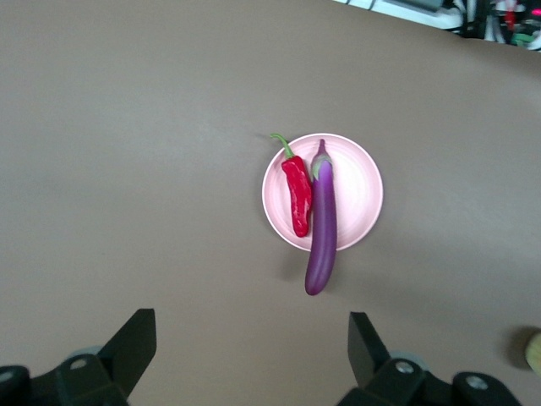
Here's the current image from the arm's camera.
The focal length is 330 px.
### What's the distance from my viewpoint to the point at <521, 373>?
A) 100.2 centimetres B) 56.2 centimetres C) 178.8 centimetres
B) 56.2 centimetres

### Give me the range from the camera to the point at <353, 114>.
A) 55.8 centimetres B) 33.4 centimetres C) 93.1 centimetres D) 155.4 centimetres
A) 55.8 centimetres

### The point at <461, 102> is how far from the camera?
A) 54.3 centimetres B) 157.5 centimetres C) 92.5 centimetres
A) 54.3 centimetres

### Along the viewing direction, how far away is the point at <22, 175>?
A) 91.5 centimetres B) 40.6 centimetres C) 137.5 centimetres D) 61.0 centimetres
D) 61.0 centimetres

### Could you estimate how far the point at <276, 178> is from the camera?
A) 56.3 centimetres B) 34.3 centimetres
A) 56.3 centimetres

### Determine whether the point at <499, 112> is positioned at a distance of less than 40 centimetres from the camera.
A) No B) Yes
A) No

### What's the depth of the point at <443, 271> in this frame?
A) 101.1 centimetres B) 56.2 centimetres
B) 56.2 centimetres

